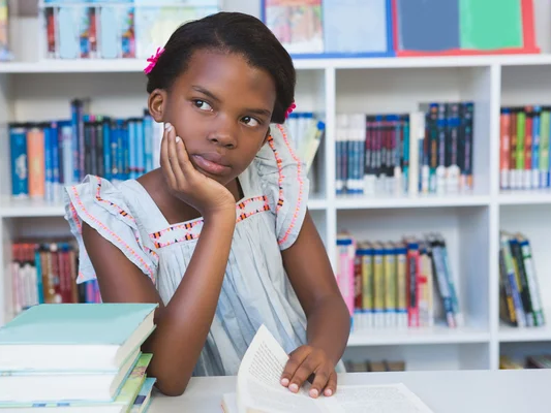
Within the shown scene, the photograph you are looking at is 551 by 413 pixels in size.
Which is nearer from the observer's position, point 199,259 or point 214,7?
point 199,259

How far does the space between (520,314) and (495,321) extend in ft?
0.45

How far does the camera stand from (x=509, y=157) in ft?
7.69

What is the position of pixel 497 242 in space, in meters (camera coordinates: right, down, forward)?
(0.70, 0.11, 2.26)

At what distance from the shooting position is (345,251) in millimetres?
2311

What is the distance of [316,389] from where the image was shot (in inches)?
34.2

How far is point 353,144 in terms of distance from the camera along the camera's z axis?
7.51ft

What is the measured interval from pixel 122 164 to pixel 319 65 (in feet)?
2.27

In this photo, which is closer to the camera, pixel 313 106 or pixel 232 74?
pixel 232 74

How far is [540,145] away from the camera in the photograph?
2.34 metres

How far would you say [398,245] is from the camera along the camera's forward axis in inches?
94.5

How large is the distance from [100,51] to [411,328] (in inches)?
52.1

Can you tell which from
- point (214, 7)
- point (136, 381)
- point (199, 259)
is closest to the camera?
point (136, 381)

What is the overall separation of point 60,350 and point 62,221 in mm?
1845

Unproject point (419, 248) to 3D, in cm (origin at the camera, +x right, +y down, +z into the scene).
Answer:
(48, 14, 238)

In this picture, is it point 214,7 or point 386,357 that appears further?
point 386,357

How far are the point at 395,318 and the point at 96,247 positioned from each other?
1466 millimetres

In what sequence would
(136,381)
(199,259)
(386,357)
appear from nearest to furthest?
(136,381) → (199,259) → (386,357)

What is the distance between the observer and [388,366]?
254 centimetres

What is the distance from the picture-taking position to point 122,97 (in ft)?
7.95

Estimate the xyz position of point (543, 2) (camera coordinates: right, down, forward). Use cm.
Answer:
(91, -70, 245)

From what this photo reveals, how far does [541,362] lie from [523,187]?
62cm

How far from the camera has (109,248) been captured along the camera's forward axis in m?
1.08
